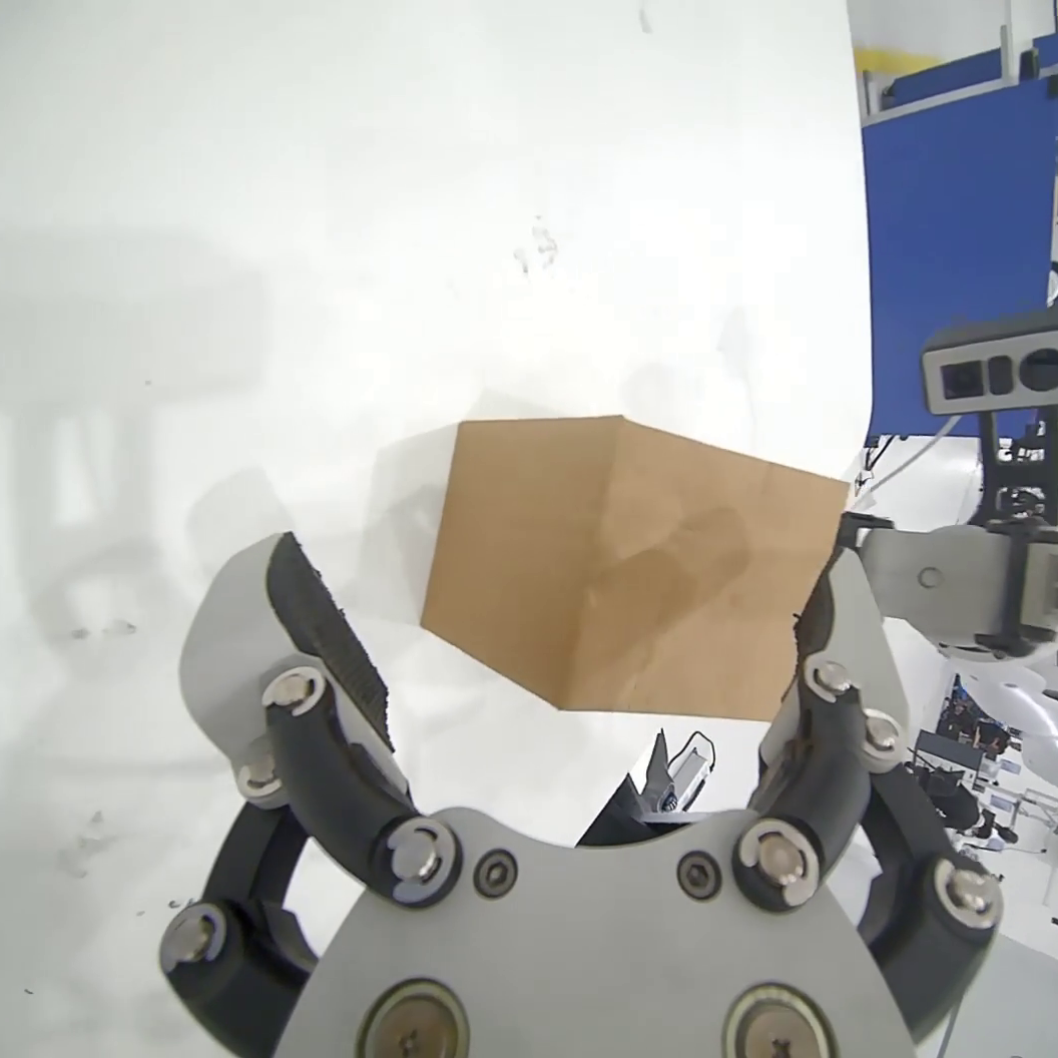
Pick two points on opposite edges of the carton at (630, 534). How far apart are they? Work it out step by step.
Actual size: about 7.9 cm
Endpoints: (580, 711), (661, 430)
Size in the image = sqrt((661 - 580)^2 + (711 - 430)^2) = 292 px
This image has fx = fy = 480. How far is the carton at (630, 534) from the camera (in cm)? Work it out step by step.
Depth = focal length * actual size / size in the image = 480 * 7.9 / 292 = 13.0 cm
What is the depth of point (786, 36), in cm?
29.1
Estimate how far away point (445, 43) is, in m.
0.148
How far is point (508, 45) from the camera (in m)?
0.164
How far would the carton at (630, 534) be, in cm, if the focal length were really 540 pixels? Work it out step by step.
Depth = focal length * actual size / size in the image = 540 * 7.9 / 292 = 14.6 cm
